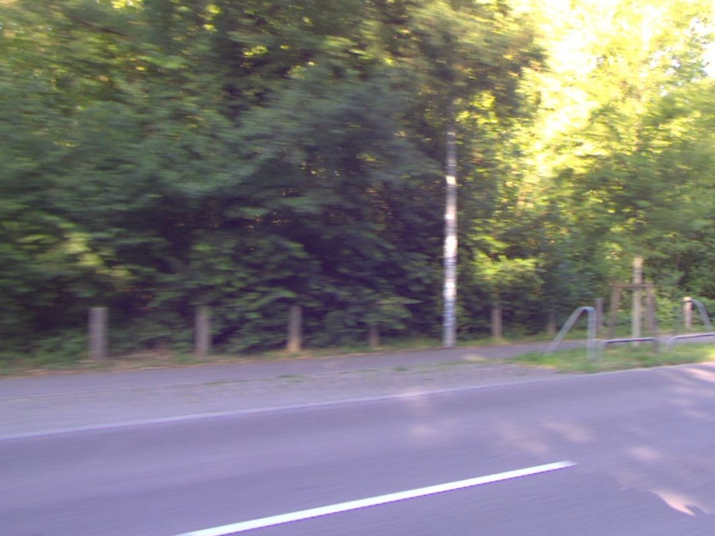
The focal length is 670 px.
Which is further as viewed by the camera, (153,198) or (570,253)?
(570,253)

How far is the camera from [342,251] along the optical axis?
13.0m

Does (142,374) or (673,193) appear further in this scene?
(673,193)

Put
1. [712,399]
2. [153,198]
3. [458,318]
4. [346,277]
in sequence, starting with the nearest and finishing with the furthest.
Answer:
1. [712,399]
2. [153,198]
3. [346,277]
4. [458,318]

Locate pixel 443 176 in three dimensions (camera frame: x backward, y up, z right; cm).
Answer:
(-1444, 190, 187)

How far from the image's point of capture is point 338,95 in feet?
33.3

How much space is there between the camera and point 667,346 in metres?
11.4

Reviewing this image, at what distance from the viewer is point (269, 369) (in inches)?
370

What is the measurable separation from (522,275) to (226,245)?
271 inches

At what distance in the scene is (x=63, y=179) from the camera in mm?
10403

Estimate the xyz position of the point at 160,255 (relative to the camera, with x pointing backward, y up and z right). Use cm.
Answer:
(-1215, 22, -353)

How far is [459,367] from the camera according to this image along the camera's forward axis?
9.77 meters

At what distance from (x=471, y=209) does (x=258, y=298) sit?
21.1 ft

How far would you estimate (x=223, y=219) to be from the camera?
1283 cm

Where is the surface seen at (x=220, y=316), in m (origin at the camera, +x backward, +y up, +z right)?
(-12.34, -0.84, -2.50)

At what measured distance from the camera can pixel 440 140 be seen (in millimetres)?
14238

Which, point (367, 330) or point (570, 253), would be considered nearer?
point (367, 330)

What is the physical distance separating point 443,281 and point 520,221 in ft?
10.9

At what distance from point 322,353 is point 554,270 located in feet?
20.7

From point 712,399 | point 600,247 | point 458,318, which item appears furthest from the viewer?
point 600,247

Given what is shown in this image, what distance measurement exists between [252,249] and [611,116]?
6494 mm

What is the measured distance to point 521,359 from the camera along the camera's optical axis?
414 inches

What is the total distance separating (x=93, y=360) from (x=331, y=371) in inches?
152
